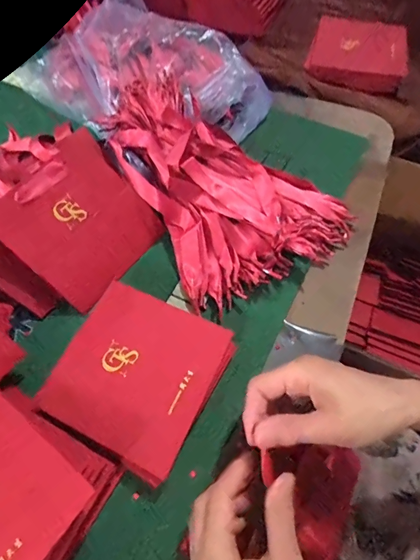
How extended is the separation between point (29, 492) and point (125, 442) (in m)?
0.079

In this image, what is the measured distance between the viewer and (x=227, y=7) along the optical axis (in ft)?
1.974

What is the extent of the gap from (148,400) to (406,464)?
31.1 centimetres

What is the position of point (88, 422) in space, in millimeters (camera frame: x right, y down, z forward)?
(-106, 124, 327)

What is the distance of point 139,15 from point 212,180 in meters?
0.325

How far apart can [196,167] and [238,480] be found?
32.3 cm

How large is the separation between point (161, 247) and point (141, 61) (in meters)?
0.298

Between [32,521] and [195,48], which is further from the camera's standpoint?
[195,48]

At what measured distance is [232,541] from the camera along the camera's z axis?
252mm

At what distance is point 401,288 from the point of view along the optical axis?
68.8 cm

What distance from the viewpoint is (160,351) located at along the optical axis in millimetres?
358

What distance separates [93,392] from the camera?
0.341 m

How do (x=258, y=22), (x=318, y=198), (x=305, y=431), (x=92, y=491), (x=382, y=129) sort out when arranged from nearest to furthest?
(x=305, y=431) < (x=92, y=491) < (x=318, y=198) < (x=382, y=129) < (x=258, y=22)

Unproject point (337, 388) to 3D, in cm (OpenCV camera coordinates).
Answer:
(9.4, 8.0, 27.6)

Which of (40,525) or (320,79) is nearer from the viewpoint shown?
(40,525)

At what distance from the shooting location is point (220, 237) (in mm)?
421

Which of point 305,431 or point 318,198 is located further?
point 318,198

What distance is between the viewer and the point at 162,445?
321 millimetres

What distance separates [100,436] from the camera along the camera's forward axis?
0.322m

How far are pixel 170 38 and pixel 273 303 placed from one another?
412 mm

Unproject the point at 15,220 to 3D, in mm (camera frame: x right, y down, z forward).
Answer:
(-197, -60, 378)

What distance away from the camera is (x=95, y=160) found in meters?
0.418

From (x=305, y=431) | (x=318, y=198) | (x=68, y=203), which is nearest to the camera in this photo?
(x=305, y=431)
